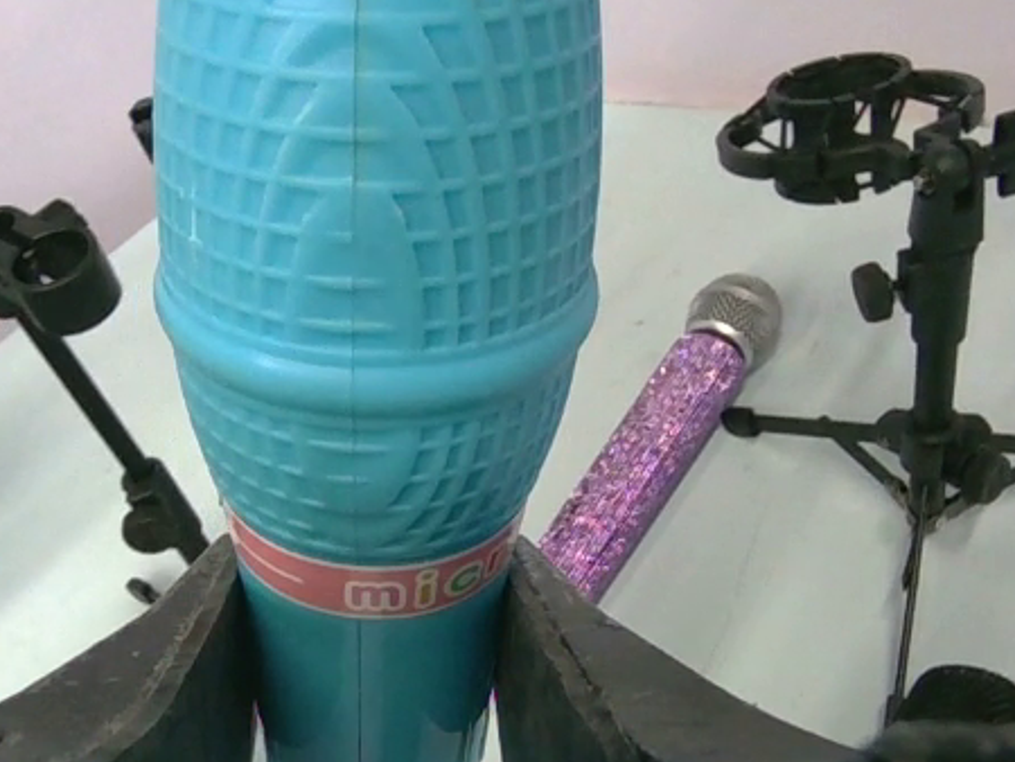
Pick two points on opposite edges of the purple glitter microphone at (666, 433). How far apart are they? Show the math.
Actual span ≈ 4.1 cm
Endpoints: (629, 408), (696, 454)
Span in the image = √((696 − 629)² + (454 − 408)²) = 81 px
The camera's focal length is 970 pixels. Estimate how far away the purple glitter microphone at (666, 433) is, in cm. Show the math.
Depth = focal length × actual span / span in the image = 970 × 4.1 / 81 = 49.1 cm
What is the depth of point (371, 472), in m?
0.092
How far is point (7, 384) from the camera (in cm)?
79.7
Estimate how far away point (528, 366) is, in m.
0.089
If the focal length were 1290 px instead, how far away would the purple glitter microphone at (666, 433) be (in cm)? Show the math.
Depth = focal length × actual span / span in the image = 1290 × 4.1 / 81 = 65.3 cm
